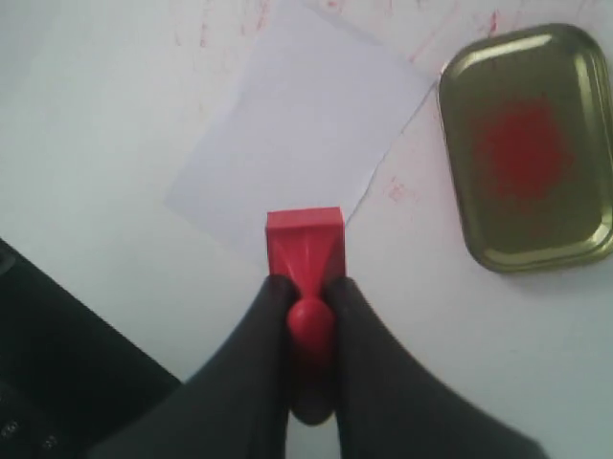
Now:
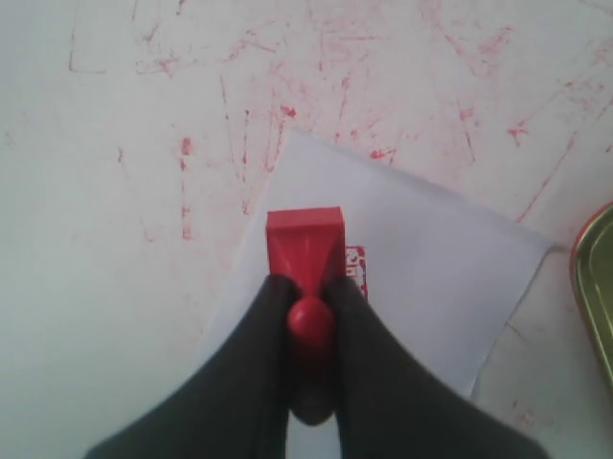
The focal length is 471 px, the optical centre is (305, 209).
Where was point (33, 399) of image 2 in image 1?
[91, 148]
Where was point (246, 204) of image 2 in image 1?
[243, 29]
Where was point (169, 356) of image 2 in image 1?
[181, 127]
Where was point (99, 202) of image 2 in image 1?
[151, 20]
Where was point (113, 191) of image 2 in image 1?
[161, 13]
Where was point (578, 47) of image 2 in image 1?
out of view
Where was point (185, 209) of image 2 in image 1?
[204, 30]
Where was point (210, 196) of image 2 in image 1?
[221, 22]
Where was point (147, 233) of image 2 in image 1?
[178, 43]
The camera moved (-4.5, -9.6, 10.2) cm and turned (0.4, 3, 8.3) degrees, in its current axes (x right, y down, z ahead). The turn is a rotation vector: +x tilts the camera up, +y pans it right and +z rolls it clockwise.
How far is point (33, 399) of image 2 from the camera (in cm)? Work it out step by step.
Match in image 1: (91, 148)
Lens distortion: small
With the camera's turn undone = (91, 148) rotated by (-0.4, -3, -8.3) degrees = (54, 184)
Parallax in y = 184 − 399 = -215 px
Pixels from centre = 184 − 209 = -25 px
Depth = (focal length × move down − pixels from centre × move ahead) / parallax = (471 × (-9.6) − (-25) × 10.2) / (-215) = (-4521.6 − (-255)) / (-215) = -4266.6 / (-215) = 19.8 cm
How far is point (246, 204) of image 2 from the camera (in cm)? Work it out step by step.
Match in image 1: (243, 29)
Lens distortion: small
With the camera's turn undone = (243, 29) rotated by (-0.4, -3, -8.3) degrees = (193, 44)
Parallax in y = 44 − 204 = -160 px
Pixels from centre = 44 − 209 = -165 px
Depth = (focal length × move down − pixels from centre × move ahead) / parallax = (471 × (-9.6) − (-165) × 10.2) / (-160) = (-4521.6 − (-1683)) / (-160) = -2838.6 / (-160) = 17.7 cm
